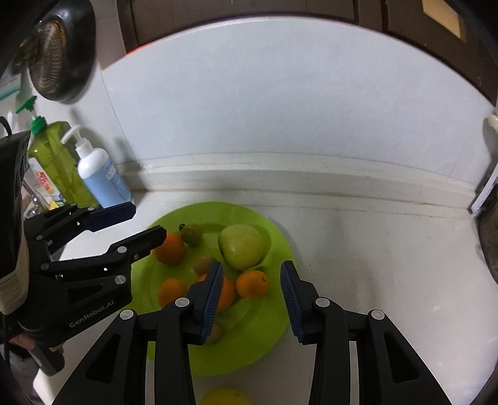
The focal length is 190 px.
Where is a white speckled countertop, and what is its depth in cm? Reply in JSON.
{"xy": [358, 249], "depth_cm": 22.0}
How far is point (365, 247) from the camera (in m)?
0.220
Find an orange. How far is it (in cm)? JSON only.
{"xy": [252, 284], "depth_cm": 17.4}
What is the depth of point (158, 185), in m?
0.323
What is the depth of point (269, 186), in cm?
29.1
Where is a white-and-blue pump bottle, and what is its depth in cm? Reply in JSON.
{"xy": [100, 178], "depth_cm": 22.2}
